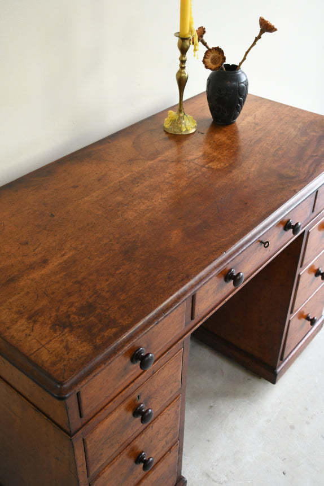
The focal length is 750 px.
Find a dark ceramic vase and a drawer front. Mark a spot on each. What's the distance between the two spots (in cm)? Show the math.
Dark ceramic vase: pixel (226, 93), depth ≈ 176.0 cm
Drawer front: pixel (125, 411), depth ≈ 140.0 cm
Offset in the image plane ≈ 69.8 cm
Depth offset = 176.0 - 140.0 = 36.0 cm
Straight-line distance = √(offset in the image plane² + depth offset²) = √(69.8² + 36.0²) = 78.5 cm
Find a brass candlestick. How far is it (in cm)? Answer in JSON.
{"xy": [181, 76], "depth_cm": 174.0}
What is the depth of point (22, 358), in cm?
125.2
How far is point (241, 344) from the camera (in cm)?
210.1
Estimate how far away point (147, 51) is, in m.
1.84
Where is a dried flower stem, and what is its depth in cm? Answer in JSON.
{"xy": [250, 48], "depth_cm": 176.6}
